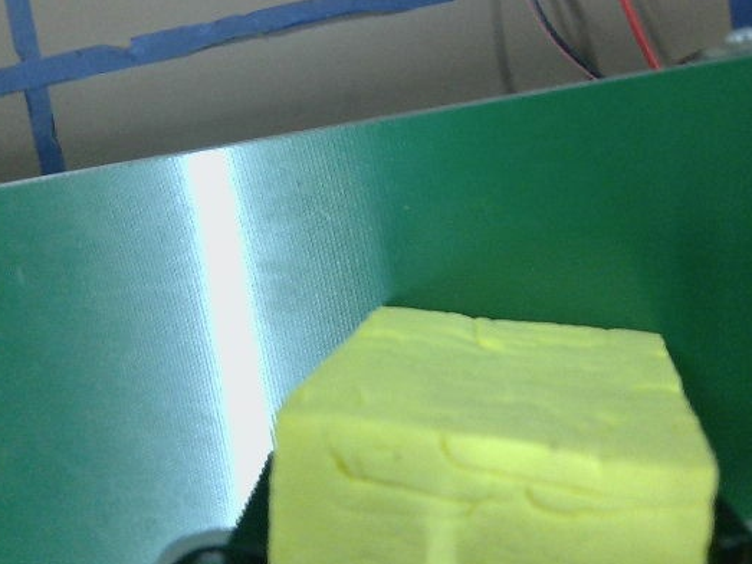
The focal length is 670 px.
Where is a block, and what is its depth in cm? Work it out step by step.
Pixel: (452, 443)
Opposite edges: (276, 440), (705, 440)
Size in the image = 705 − 276 = 429 px
Real size ≈ 6.6 cm
Depth = focal length × real size / size in the image = 670 × 6.6 / 429 = 10.3 cm
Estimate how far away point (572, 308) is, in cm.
14.4
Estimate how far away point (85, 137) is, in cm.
23.8
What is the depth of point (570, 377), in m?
0.12
